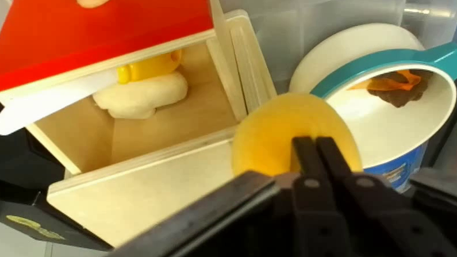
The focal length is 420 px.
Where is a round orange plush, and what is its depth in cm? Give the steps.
Position in the image: (296, 115)
Opposite edges: (234, 137), (349, 130)
Size in the image = √((349 − 234)² + (137 − 130)²) = 115 px
True size ≈ 4.9 cm
Distance from the camera = focal length × true size ÷ size in the image = 420 × 4.9 ÷ 115 = 17.9 cm
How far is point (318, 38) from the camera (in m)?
0.34
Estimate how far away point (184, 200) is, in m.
0.28
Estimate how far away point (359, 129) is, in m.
0.40
